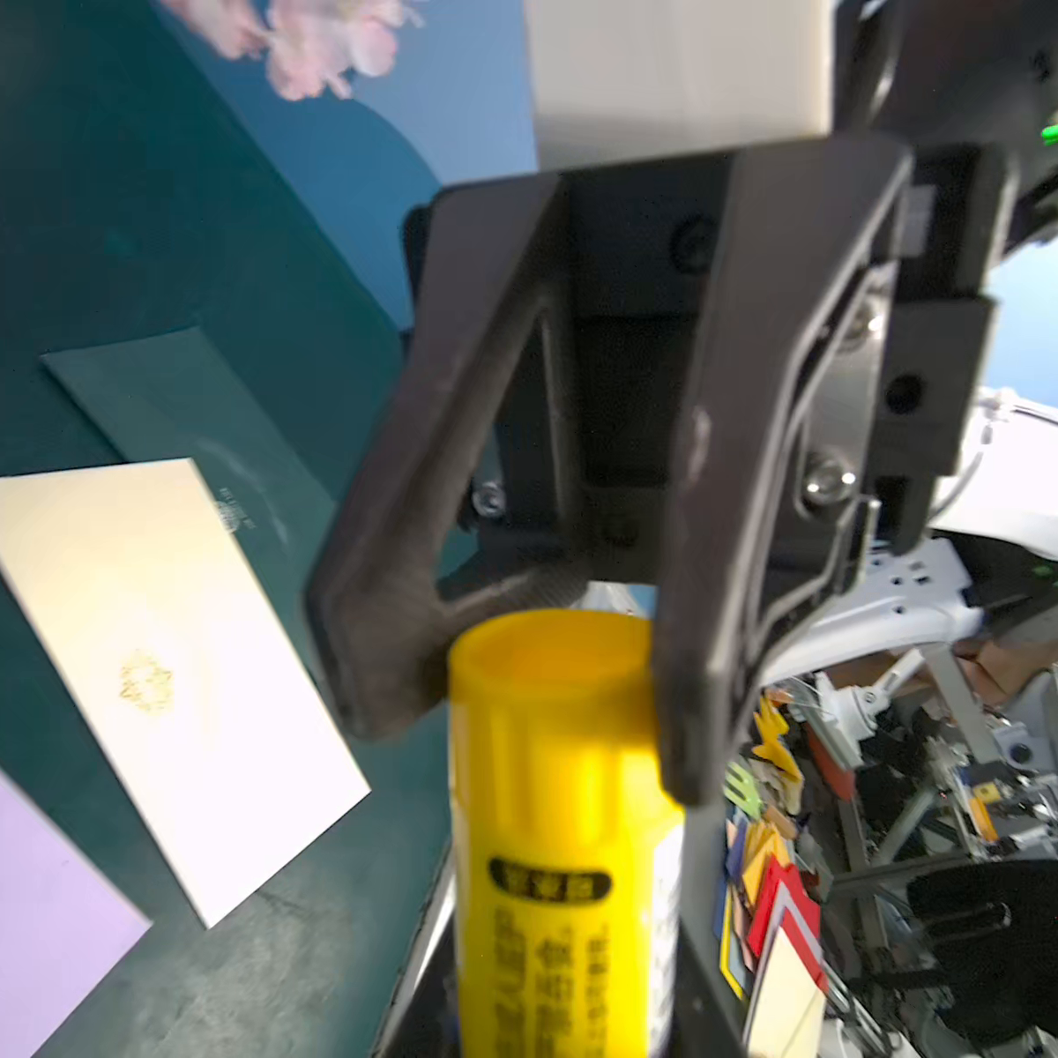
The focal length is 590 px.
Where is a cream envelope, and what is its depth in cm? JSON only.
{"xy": [114, 548], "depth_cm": 30.0}
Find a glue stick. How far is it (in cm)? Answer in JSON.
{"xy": [543, 923], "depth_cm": 5.8}
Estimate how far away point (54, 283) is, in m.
0.330
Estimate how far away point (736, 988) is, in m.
0.592
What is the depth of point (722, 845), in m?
0.690
